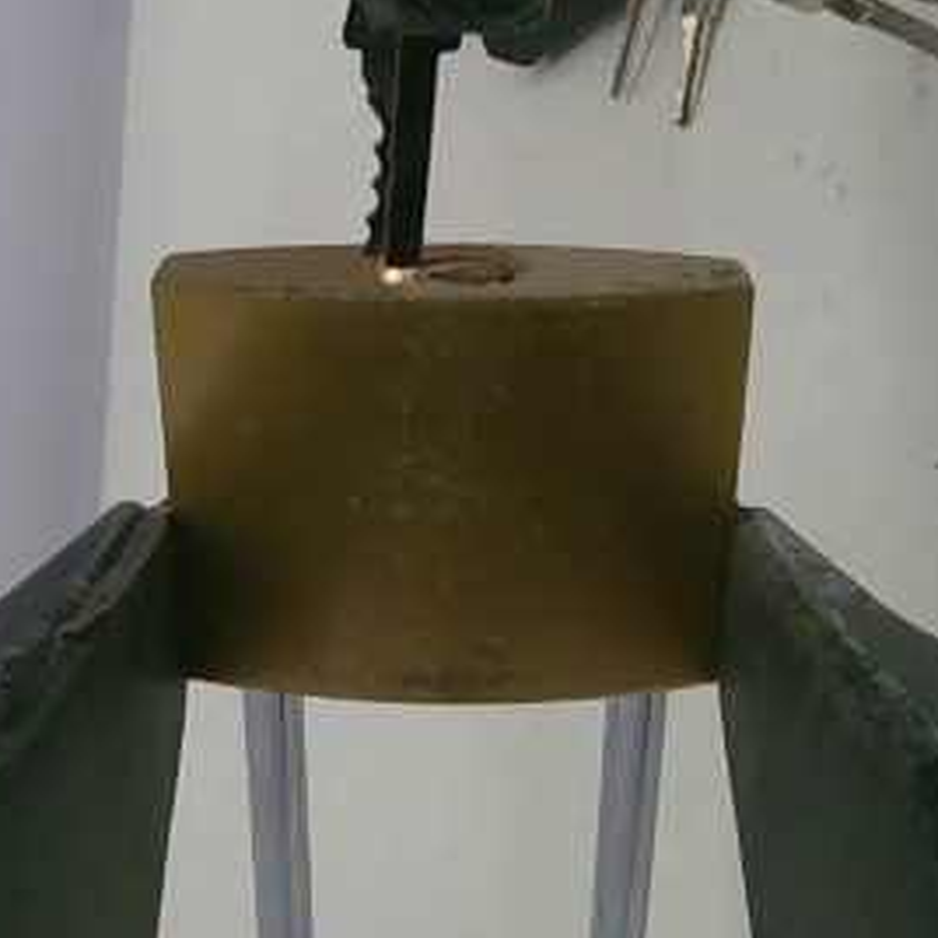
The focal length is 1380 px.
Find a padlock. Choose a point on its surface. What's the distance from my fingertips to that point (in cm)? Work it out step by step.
Where the fingertips would meet: pixel (460, 537), depth ~ 14.9 cm
Padlock: pixel (453, 470), depth ~ 12.9 cm
Forward = object depth - fingertip depth = 12.9 - 14.9 = -2.0 cm
Right of the fingertips ~ -0.1 cm
Down from the fingertips ~ -0.9 cm
Straight-line distance = sqrt(forward**2 + right**2 + down**2) = sqrt((-2.0)**2 + (-0.1)**2 + (-0.9)**2) = 2.2 cm
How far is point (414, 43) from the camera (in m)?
0.11
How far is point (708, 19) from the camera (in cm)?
36.2
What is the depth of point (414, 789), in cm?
42.8
